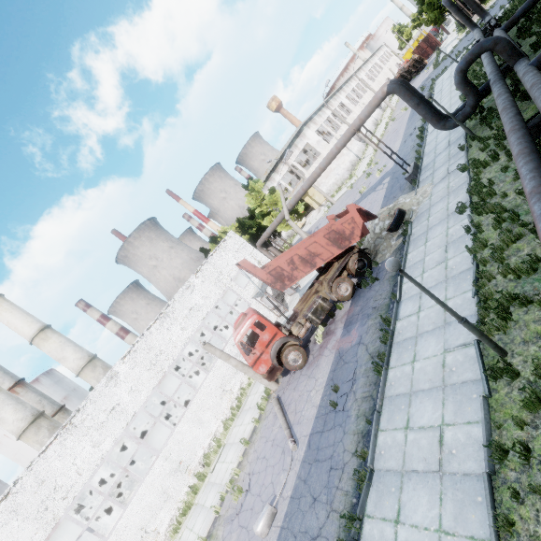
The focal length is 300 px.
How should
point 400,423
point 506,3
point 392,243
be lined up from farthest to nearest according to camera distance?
point 506,3 > point 392,243 > point 400,423

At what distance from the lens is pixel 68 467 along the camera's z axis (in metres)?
15.2

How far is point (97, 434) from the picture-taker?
643 inches

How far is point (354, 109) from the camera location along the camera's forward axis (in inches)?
2092

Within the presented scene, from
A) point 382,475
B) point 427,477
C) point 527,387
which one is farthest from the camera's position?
point 382,475

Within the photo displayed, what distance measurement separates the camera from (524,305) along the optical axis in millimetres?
7016

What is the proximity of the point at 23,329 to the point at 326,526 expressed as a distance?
3768 cm

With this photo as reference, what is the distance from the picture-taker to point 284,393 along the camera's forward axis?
49.8 feet

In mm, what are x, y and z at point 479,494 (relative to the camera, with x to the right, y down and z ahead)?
(3777, 4048, 5507)

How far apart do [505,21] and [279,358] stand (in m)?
34.5

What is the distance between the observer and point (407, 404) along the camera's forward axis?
819cm

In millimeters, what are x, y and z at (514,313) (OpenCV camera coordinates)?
(5827, 1023, 7237)

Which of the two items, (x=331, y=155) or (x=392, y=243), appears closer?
(x=392, y=243)

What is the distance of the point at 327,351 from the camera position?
1415 cm

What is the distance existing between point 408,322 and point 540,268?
3.98 m

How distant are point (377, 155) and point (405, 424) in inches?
1381

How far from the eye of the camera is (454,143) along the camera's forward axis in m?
17.5

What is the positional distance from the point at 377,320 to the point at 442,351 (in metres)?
3.90

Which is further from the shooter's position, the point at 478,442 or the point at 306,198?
the point at 306,198

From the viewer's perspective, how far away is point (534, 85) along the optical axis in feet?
35.4

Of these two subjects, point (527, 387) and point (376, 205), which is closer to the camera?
point (527, 387)

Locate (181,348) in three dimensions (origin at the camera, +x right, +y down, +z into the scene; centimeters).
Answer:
(-613, 539, 2059)

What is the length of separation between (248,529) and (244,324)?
25.1 ft
